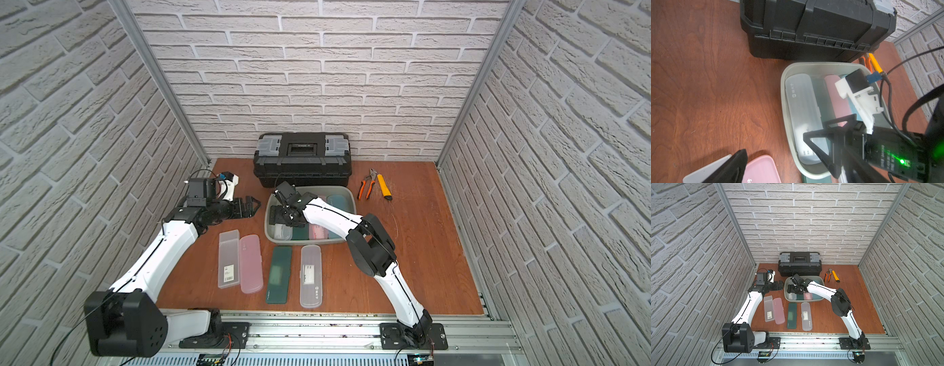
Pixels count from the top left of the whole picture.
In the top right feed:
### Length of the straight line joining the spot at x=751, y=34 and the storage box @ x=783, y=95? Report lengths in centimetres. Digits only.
13.6

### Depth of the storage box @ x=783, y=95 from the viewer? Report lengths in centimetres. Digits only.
23.3

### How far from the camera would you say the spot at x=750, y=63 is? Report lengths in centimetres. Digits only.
29.6

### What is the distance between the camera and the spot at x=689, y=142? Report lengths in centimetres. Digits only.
20.6

